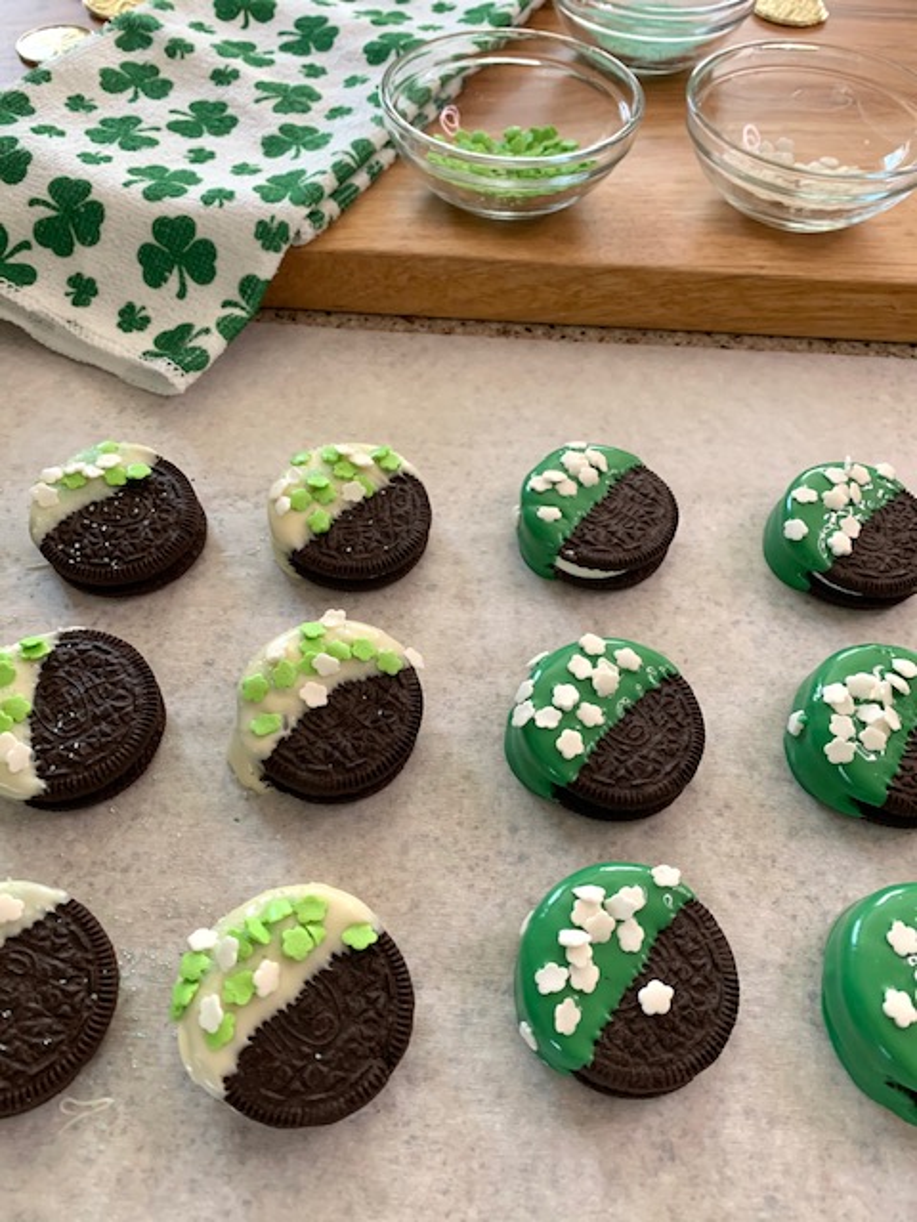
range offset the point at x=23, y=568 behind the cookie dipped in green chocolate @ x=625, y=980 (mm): 70
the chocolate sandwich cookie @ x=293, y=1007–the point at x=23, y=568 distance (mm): 138
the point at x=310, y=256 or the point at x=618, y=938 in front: point at x=618, y=938
